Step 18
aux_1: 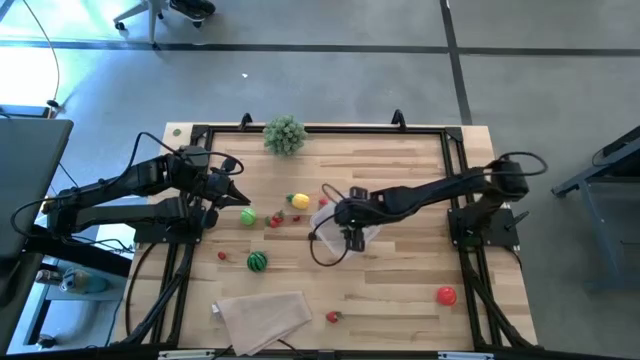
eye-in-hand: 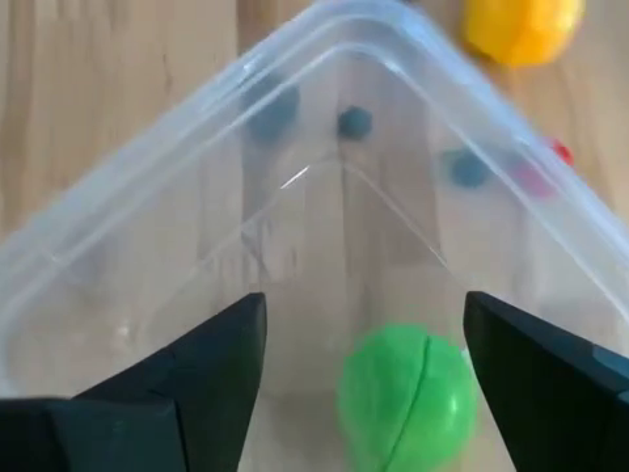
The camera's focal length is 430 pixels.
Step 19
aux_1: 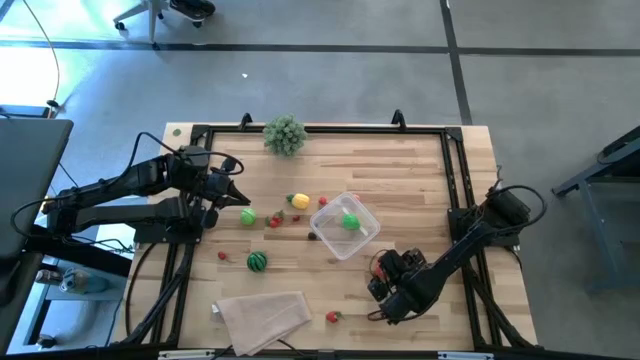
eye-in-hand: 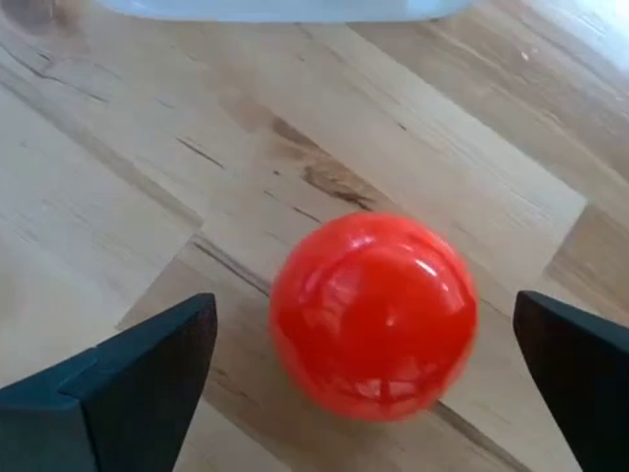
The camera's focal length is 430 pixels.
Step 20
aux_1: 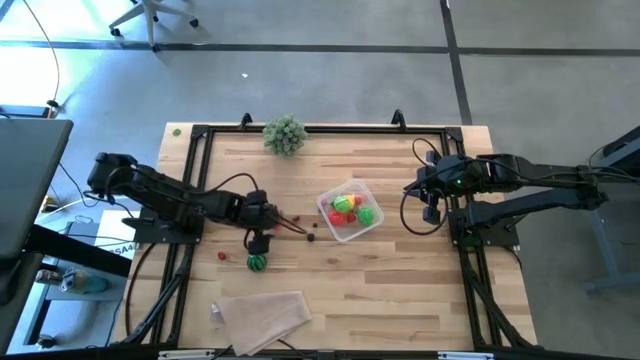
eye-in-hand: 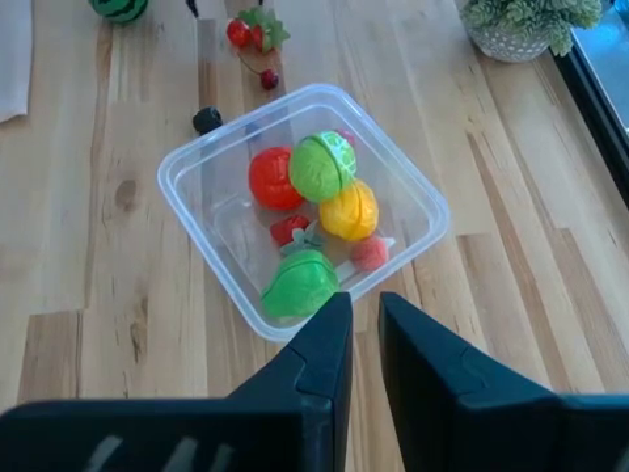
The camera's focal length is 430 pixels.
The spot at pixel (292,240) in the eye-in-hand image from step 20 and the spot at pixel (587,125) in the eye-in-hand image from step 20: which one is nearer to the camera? the spot at pixel (292,240) in the eye-in-hand image from step 20
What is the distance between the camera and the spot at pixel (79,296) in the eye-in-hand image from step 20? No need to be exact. 0.34 m
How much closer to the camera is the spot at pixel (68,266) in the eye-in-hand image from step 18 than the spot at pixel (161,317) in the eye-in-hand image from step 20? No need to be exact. 0.16 m
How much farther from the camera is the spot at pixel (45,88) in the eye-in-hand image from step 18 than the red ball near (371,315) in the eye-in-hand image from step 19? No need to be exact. 0.08 m
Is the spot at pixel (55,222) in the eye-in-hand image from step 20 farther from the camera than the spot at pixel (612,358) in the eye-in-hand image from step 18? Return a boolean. true
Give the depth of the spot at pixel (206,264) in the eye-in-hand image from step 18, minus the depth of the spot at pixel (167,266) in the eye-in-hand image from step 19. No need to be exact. 0.04 m
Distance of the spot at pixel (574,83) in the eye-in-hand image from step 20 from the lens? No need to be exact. 0.47 m
